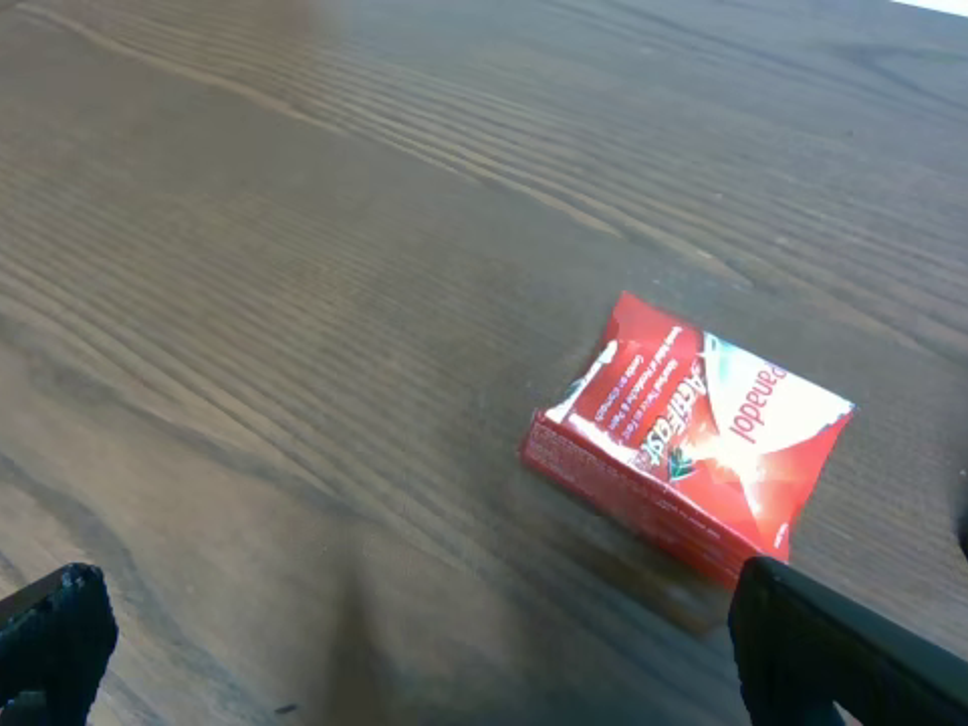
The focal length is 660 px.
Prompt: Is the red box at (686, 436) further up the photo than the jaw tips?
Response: Yes.

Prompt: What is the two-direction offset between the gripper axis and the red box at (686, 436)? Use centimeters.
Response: Right: 8.8 cm and down: 3.7 cm.

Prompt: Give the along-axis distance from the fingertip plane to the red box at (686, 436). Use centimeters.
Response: 10.2 cm.

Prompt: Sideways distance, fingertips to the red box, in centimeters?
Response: Right: 8.8 cm.

